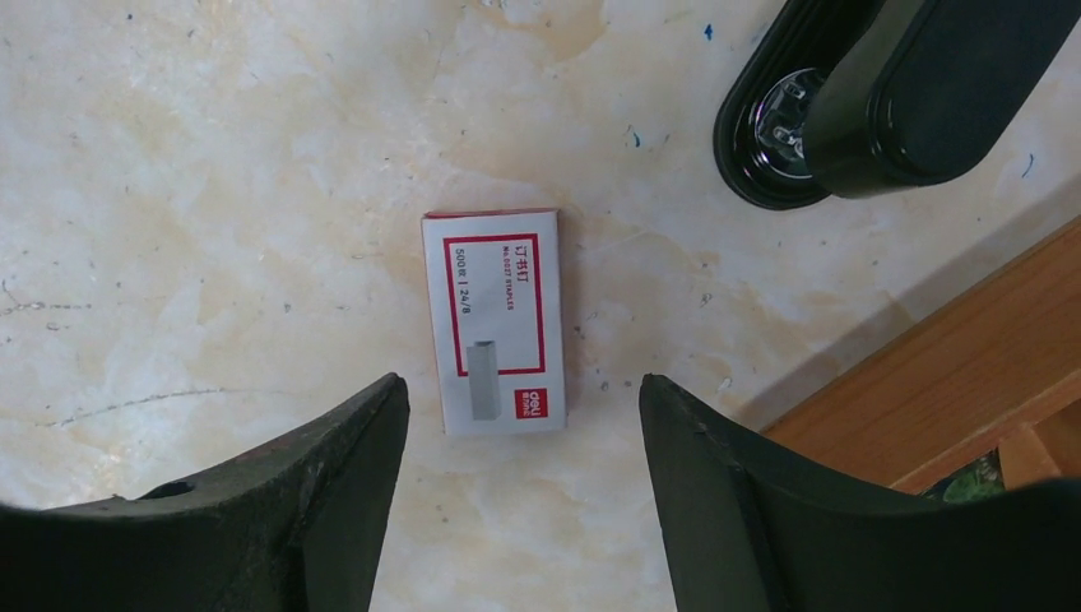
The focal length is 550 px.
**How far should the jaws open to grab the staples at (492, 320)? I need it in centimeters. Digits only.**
3.9

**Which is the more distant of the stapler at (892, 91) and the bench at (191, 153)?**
bench

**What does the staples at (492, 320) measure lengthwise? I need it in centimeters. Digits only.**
6.9

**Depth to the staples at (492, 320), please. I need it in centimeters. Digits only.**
16.4

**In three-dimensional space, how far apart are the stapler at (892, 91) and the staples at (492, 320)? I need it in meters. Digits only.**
0.110

